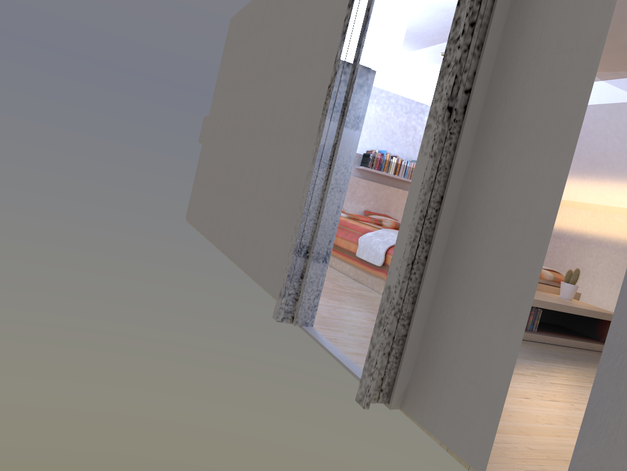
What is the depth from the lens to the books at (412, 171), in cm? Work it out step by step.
Edge pixels: (413, 160), (410, 180)
True size parallel to the image plane ≈ 27.5 cm
Size in pixels = sqrt((413 - 410)^2 + (180 - 160)^2) = 20 px
Focal length ≈ 540 px
Depth = focal length * true size / size in pixels = 540 * 27.5 / 20 = 742.5 cm
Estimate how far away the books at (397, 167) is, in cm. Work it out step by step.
Edge pixels: (400, 158), (396, 175)
True size parallel to the image plane ≈ 24.1 cm
Size in pixels = sqrt((400 - 396)^2 + (175 - 158)^2) = 17 px
Depth = focal length * true size / size in pixels = 540 * 24.1 / 17 = 765.5 cm
